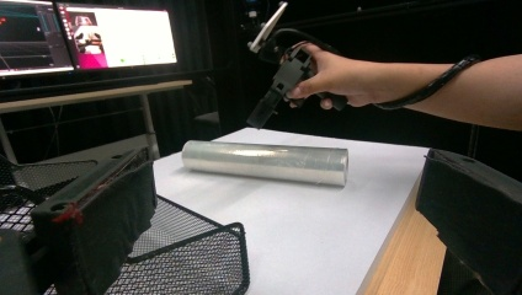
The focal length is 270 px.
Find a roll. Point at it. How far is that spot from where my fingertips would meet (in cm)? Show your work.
Where the fingertips would meet: at (283, 165), depth ≈ 11.4 cm
Roll: at (305, 164), depth ≈ 42.4 cm
Forward = object depth − fingertip depth = 42.4 − 11.4 = 31.0 cm
Right of the fingertips ≈ 6.1 cm
Down from the fingertips ≈ 1.8 cm
Straight-line distance = √(forward² + right² + down²) = √(31.0² + 6.1² + 1.8²) = 31.6 cm
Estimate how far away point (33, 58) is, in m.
1.575
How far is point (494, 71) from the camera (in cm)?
30.4
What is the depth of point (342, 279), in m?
0.250
